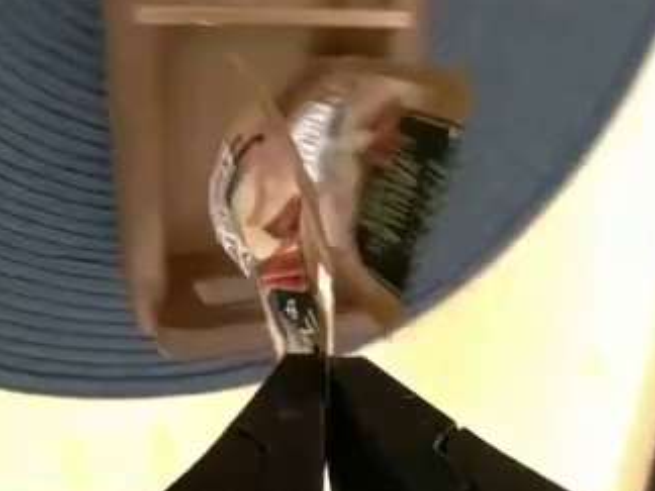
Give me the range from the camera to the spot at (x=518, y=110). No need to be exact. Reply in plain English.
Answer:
The z-distance from the camera to the spot at (x=518, y=110) is 0.26 m.
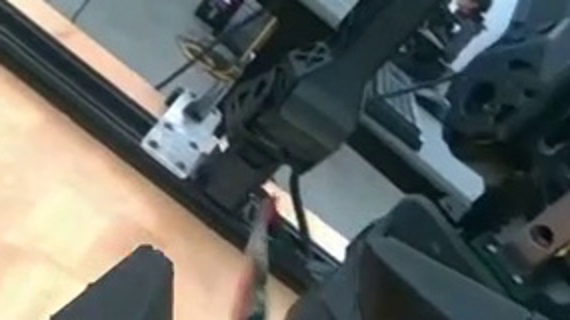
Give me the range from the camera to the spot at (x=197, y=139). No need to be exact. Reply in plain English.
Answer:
The z-distance from the camera to the spot at (x=197, y=139) is 0.62 m.
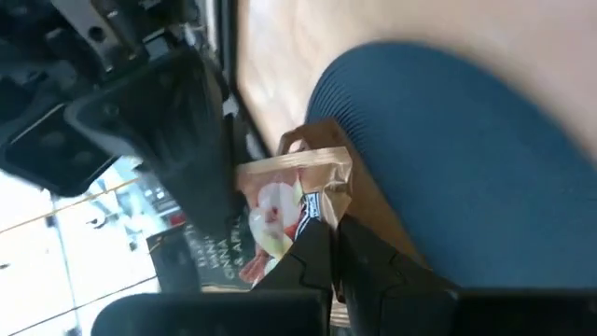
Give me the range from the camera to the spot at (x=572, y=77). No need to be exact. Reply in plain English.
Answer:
The z-distance from the camera to the spot at (x=572, y=77) is 0.14 m.
